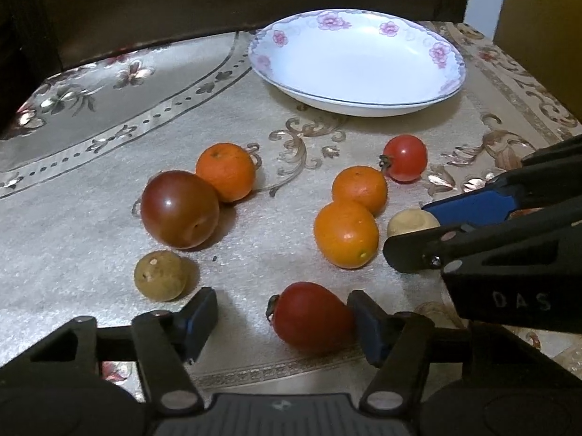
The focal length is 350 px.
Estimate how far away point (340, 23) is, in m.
0.312
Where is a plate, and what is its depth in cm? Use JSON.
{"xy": [362, 63], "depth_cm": 29.0}
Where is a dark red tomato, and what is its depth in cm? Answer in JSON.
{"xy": [310, 320], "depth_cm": 13.7}
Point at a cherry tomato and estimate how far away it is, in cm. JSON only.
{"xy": [404, 154], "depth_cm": 19.7}
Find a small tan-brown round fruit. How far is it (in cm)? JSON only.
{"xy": [161, 271], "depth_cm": 15.3}
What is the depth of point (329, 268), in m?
0.176
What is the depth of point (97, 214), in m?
0.200
